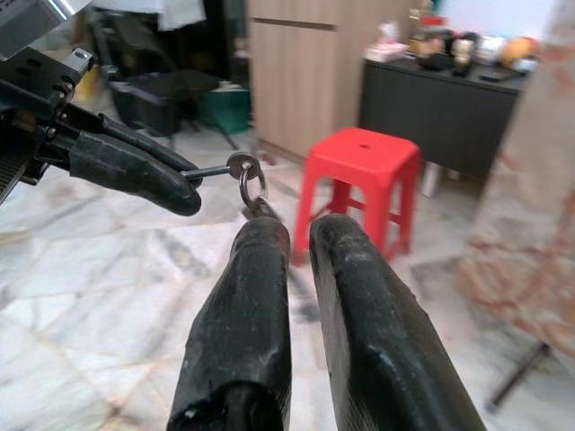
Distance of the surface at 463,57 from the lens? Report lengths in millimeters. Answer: 1275mm
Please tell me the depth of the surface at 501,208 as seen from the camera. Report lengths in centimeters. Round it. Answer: 74cm
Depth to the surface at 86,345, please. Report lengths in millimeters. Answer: 1029mm
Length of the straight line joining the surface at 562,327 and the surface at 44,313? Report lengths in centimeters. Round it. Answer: 138cm
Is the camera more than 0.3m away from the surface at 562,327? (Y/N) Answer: Y
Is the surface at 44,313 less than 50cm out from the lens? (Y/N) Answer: N
